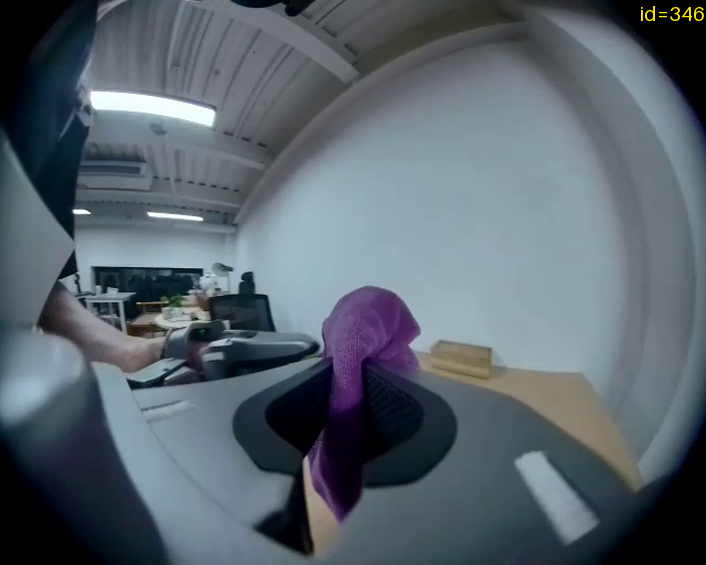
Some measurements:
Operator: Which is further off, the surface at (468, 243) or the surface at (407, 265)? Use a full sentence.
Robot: Measured from the camera, the farther of the surface at (468, 243) and the surface at (407, 265) is the surface at (407, 265).
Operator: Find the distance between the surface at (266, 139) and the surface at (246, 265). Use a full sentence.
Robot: Going straight from the surface at (266, 139) to the surface at (246, 265) covers 2.10m.
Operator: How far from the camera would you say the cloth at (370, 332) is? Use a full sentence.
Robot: The depth of the cloth at (370, 332) is 0.10m.
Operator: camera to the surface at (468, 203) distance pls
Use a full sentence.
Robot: The surface at (468, 203) is at a depth of 0.58m.
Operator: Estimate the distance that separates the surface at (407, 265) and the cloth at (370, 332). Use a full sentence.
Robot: The Euclidean distance from the surface at (407, 265) to the cloth at (370, 332) measures 0.73m.
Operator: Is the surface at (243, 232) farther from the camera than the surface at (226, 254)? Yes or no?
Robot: no
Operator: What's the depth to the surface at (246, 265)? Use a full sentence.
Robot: The surface at (246, 265) is at a depth of 2.78m.
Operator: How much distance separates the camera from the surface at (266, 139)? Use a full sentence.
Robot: The surface at (266, 139) sits 1.65m from the camera.
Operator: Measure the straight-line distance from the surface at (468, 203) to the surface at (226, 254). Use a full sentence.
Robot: The vector from the surface at (468, 203) to the surface at (226, 254) has a length of 4.72m.
